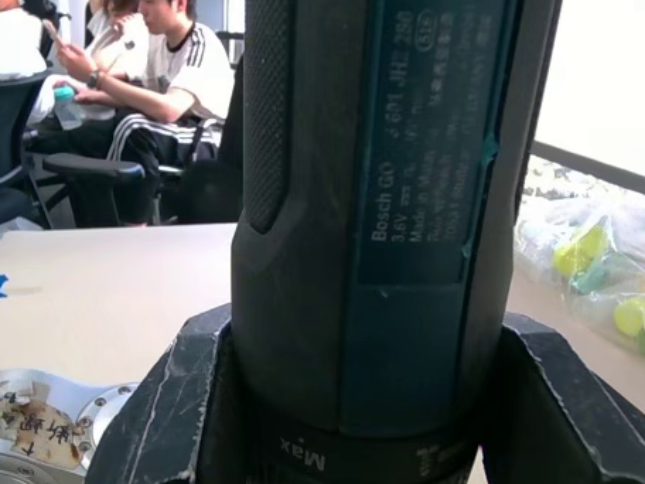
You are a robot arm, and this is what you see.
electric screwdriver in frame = true
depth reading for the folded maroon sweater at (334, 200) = folded maroon sweater not found
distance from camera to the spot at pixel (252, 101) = 0.062 meters
